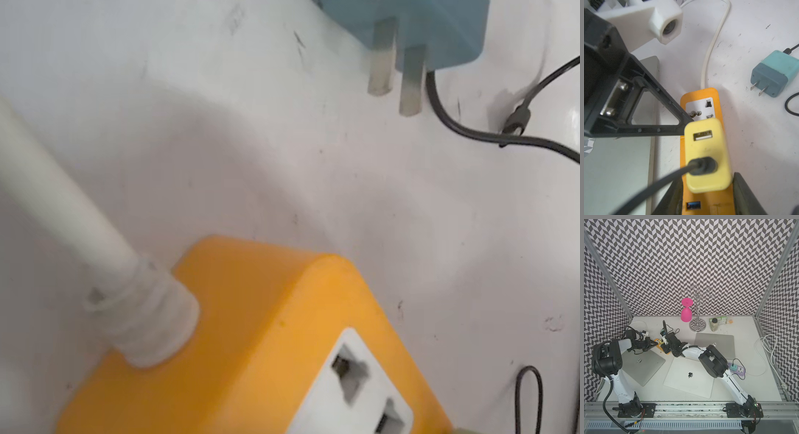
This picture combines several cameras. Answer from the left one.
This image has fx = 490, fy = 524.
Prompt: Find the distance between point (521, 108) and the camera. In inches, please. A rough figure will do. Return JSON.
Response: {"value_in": 9}

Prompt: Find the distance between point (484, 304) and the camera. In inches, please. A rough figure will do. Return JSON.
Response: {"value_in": 9}

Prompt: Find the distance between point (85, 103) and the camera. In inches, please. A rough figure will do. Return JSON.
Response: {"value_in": 4}

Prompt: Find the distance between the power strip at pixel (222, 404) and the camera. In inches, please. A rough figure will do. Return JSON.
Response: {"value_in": 3}

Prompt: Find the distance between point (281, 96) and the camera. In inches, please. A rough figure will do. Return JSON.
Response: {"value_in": 5}

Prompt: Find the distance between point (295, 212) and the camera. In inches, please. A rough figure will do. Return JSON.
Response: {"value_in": 5}

